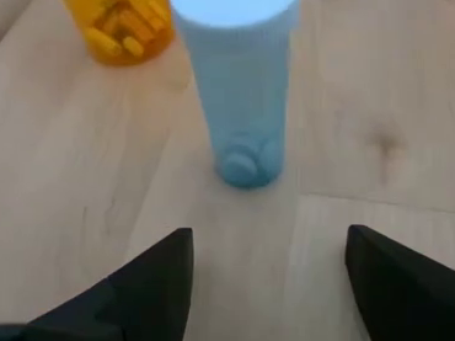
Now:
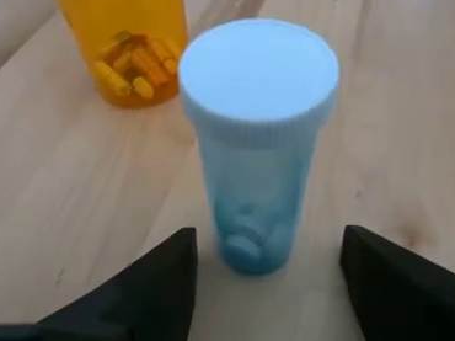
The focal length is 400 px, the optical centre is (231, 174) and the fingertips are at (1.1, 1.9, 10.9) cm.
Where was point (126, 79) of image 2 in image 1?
[116, 40]
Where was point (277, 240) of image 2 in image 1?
[269, 153]
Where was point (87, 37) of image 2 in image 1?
[78, 4]
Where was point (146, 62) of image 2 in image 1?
[134, 22]
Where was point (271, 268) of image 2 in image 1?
[266, 180]
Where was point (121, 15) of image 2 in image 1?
out of view
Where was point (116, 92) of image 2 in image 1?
[108, 53]
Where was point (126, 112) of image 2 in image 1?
[119, 71]
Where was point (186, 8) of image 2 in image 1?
out of view
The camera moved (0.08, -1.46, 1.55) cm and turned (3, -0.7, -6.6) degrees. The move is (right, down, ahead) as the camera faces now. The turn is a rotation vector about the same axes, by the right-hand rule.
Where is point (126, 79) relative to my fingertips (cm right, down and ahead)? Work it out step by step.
Same point in image 1: (116, 40)
Lens distortion: small
Without the rotation = (116, 40) rotated by (-3, 0.7, 6.6) degrees = (138, 52)
Shift in y = 52 - 79 = -27 px
Pixels from centre = 52 - 174 = -122 px
Depth = (focal length * move down - pixels from centre * move ahead) / shift = (400 * (-1.46) - (-122) * 1.55) / (-27) = (-584 - (-189.1)) / (-27) = -394.9 / (-27) = 14.6 cm
Right of the camera = (x - centre x) * depth / focal length = (126 - 231) * 14.6 / 400 = -3.8 cm
Down from the camera = (y - centre y) * depth / focal length = (79 - 174) * 14.6 / 400 = -3.5 cm
From the fingertips = (right, down, depth) - fingertips = (-3.8, -3.5, 14.6) - (1.1, 1.9, 10.9) = (-4.9, -5.4, 3.7) cm
Between the fingers? no
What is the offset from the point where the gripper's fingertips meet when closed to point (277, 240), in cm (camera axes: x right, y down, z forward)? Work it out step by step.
Same point in image 1: (269, 153)
Lens distortion: small
Without the rotation = (269, 153) rotated by (-3, 0.7, 6.6) degrees = (275, 179)
Shift in y = 179 - 240 = -61 px
Pixels from centre = 179 - 174 = 5 px
Depth = (focal length * move down - pixels from centre * move ahead) / shift = (400 * (-1.46) - 5 * 1.55) / (-61) = (-584 - 7.75) / (-61) = -591.75 / (-61) = 9.7 cm
Right of the camera = (x - centre x) * depth / focal length = (277 - 231) * 9.7 / 400 = 1.1 cm
Down from the camera = (y - centre y) * depth / focal length = (240 - 174) * 9.7 / 400 = 1.6 cm
From the fingertips = (right, down, depth) - fingertips = (1.1, 1.6, 9.7) - (1.1, 1.9, 10.9) = (0.0, -0.3, -1.2) cm
Between the fingers? yes
